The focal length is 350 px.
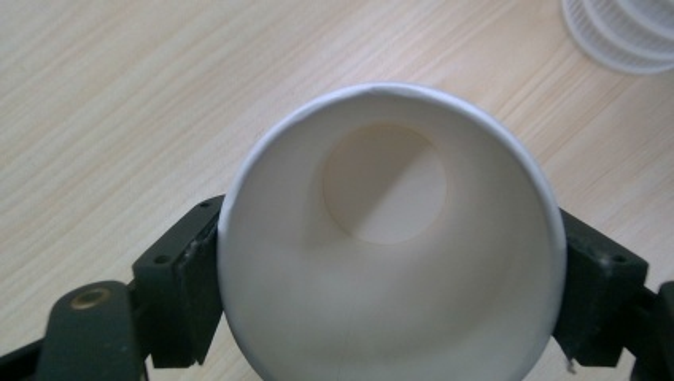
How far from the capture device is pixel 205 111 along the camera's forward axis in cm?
18.7

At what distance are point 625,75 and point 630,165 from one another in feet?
0.160

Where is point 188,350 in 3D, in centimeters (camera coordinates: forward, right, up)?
(6.9, -3.0, -3.2)

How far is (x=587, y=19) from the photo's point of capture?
17.7 centimetres

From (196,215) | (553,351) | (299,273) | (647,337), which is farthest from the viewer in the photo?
(553,351)

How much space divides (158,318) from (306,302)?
0.137 ft

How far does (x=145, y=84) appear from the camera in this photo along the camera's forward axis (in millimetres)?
189

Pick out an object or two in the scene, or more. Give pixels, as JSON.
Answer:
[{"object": "cup", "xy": [388, 238]}]

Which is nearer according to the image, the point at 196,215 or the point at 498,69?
the point at 196,215

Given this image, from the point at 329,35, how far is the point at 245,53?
0.047m

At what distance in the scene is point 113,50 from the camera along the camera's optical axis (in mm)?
191

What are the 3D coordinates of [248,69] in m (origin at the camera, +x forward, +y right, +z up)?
(0.189, -0.049, 0.067)

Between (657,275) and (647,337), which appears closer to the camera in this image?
(647,337)

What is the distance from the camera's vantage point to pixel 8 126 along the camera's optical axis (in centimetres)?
18.8

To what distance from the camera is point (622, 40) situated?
0.170 metres

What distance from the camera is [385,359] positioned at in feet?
0.299

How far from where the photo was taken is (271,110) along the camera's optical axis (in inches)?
7.33

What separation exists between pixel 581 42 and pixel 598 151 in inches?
2.37
